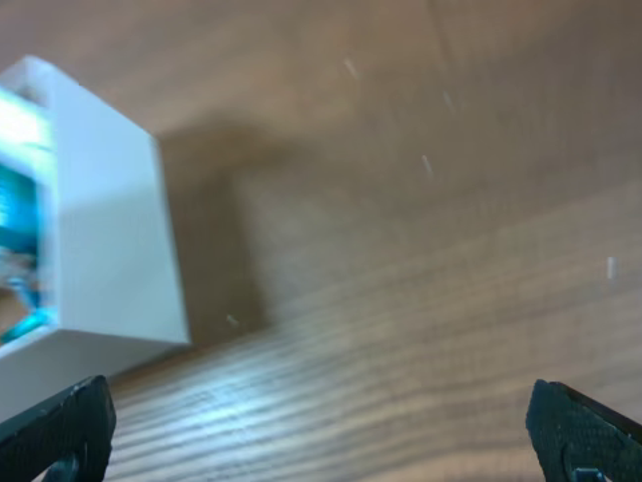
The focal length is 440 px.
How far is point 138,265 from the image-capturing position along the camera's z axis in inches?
11.08

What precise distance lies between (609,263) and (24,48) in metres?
0.610

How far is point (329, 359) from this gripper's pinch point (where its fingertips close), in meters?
0.168

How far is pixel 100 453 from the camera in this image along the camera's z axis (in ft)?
0.294

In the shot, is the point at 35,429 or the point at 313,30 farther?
the point at 313,30

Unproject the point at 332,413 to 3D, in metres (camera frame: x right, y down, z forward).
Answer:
(0.007, 0.099, 0.249)

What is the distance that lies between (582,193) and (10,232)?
1.172 ft

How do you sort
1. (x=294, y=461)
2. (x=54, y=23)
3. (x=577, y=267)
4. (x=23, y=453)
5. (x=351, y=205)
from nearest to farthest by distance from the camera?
(x=23, y=453) < (x=577, y=267) < (x=294, y=461) < (x=351, y=205) < (x=54, y=23)

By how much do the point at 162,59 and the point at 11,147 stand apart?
182 millimetres

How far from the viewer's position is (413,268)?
256 millimetres

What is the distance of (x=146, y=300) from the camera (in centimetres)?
27.4

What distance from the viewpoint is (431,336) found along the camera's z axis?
0.241 m

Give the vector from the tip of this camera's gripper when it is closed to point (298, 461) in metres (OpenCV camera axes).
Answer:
(-0.015, 0.091, 0.153)

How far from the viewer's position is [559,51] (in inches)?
10.25

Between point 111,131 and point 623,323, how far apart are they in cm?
34.1

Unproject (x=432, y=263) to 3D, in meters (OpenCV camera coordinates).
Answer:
(0.065, 0.013, 0.252)

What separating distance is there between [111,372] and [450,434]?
0.719 ft

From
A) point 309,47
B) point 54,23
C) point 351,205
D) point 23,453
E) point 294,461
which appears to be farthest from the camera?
point 54,23

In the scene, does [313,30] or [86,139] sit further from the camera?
[313,30]

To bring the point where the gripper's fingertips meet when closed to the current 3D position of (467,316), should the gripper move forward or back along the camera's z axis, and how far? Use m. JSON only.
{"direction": "forward", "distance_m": 0.142}

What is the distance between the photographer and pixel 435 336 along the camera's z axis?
24.0 cm

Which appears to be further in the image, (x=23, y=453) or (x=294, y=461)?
(x=294, y=461)

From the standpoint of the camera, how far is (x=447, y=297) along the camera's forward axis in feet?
0.799

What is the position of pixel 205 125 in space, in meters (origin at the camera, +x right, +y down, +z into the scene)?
(-0.094, -0.094, 0.355)

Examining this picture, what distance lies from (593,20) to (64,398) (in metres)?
0.322

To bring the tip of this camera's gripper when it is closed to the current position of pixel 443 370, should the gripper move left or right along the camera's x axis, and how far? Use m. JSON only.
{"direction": "right", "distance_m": 0.064}

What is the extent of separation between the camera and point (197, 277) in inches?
12.31
